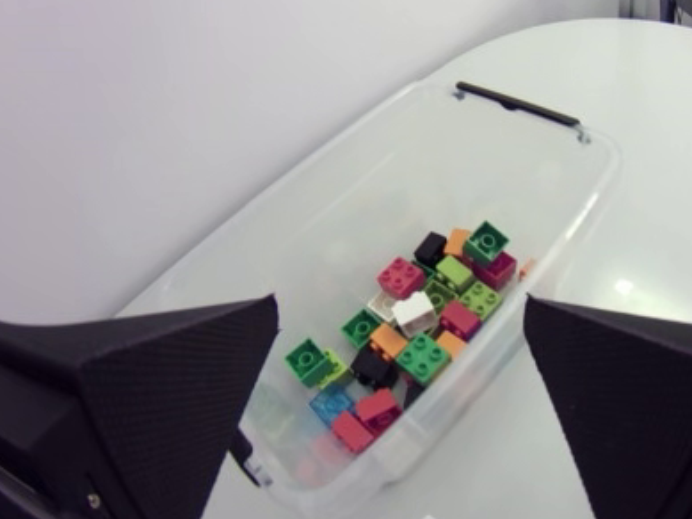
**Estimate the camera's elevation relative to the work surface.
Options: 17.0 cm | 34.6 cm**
34.6 cm

